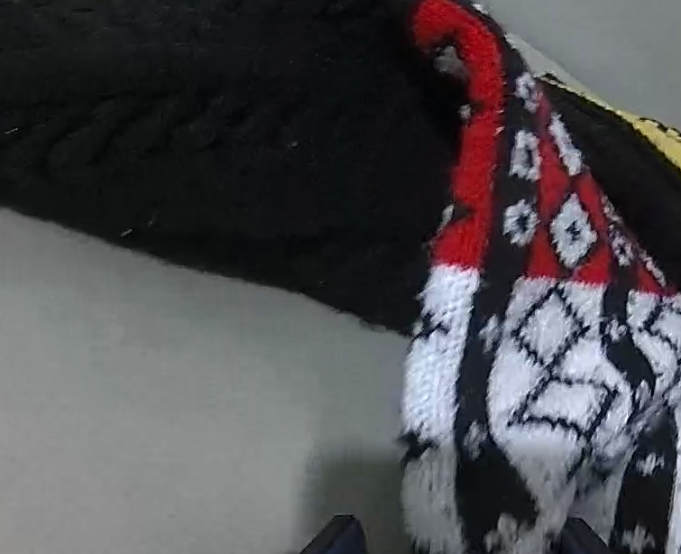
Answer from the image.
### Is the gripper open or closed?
It looks open, as the two dark tips at the bottom edge are apart with patterned fabric visible between them.

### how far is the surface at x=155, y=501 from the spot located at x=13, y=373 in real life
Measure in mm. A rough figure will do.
46 mm.

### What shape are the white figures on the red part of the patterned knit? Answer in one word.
Diamond

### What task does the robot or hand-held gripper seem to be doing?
It seems to be handling or picking up knitted clothing or fabric from a pale surface.

